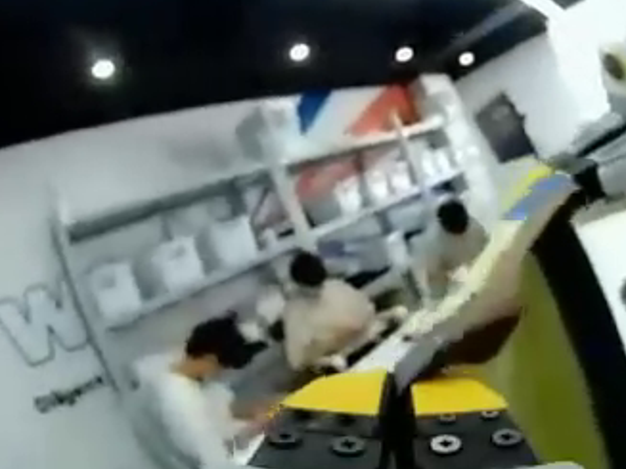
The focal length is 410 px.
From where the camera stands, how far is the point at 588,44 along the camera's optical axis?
3900 millimetres

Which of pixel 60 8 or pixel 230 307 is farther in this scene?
pixel 230 307

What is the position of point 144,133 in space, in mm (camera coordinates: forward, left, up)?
(2933, 1346, 750)

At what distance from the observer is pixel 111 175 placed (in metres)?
2.710

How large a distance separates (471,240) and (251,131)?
183.5 centimetres

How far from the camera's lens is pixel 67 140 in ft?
8.341

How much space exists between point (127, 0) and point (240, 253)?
1.795 m

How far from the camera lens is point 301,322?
7.423ft

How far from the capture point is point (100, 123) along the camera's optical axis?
8.855 ft

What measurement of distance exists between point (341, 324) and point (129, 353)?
1459 mm

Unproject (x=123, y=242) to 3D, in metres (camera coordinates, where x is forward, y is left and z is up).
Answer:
(2.645, 1.340, -0.081)

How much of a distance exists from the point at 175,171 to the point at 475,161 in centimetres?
360.5

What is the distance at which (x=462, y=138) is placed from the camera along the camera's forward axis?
4.769m

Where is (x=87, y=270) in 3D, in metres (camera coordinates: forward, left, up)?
(2.432, 1.532, -0.276)

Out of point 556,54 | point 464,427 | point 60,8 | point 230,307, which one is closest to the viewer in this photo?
point 464,427

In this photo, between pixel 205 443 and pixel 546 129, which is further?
pixel 546 129

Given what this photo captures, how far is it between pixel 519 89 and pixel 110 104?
16.022ft

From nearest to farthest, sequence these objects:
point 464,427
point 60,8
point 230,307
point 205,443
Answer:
point 464,427 → point 205,443 → point 60,8 → point 230,307

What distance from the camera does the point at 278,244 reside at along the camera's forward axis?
2661mm

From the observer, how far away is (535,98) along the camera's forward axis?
180.36 inches

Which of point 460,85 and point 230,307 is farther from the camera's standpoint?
point 460,85

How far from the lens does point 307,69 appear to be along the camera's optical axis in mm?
3845

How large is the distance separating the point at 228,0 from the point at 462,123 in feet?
11.599
